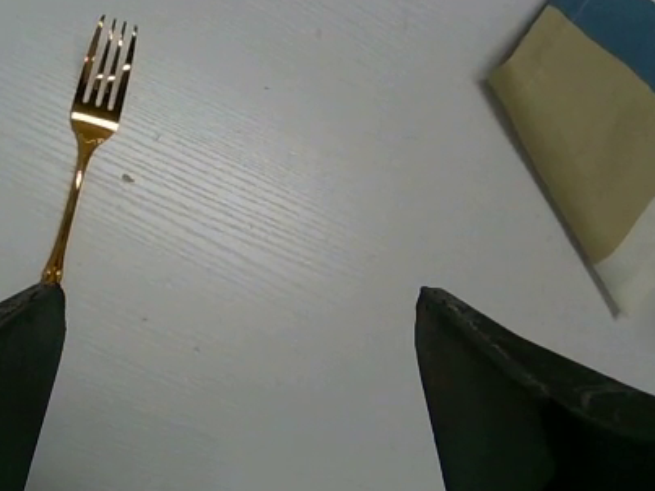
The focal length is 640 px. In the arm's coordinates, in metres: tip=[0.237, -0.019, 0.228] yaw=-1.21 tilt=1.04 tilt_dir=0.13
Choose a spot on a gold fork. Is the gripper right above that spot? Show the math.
Gold fork: at (85, 143)
Going straight down, the gripper lands at: (114, 301)
Gap right in the image ~ -0.019 m
Gap up in the image ~ 0.086 m
Image right, in the arm's axes = (cos(yaw), sin(yaw)) = (cos(-1.21), sin(-1.21)) = (0.353, -0.936)
Image up, in the arm's axes = (-sin(yaw), cos(yaw)) = (0.936, 0.353)
Move = gap right * image right + gap up * image up = -0.019 * (0.353, -0.936) + 0.086 * (0.936, 0.353) = (0.074, 0.048) m
New position = tip + move = (0.237, -0.019) + (0.074, 0.048) = (0.311, 0.029) m
Length of the move = sqrt(0.074**2 + 0.048**2) = 0.088 m
Lined up (within 0.02 m)? 0.088 >= 0.02, so no
